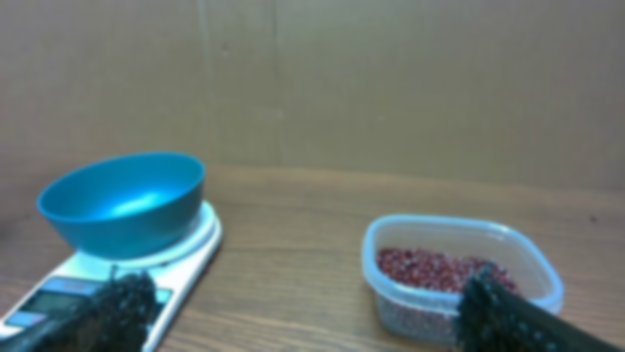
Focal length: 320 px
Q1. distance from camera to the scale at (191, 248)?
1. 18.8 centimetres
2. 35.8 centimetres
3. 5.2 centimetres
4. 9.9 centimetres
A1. 2. 35.8 centimetres

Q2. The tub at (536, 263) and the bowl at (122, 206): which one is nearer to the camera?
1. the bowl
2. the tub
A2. 2. the tub

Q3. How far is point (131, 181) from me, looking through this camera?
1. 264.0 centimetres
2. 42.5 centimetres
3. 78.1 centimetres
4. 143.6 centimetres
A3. 2. 42.5 centimetres

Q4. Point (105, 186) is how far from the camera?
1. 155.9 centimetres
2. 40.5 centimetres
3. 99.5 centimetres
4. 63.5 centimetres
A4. 2. 40.5 centimetres

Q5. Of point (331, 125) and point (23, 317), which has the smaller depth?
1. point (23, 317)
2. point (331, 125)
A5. 1. point (23, 317)

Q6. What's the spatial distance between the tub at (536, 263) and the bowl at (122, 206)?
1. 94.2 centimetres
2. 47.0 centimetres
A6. 2. 47.0 centimetres

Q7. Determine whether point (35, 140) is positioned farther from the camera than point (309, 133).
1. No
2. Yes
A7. 2. Yes

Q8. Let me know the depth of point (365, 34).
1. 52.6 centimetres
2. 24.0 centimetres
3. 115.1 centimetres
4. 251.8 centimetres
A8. 1. 52.6 centimetres

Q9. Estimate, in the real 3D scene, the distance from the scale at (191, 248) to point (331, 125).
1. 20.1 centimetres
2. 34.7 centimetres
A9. 2. 34.7 centimetres

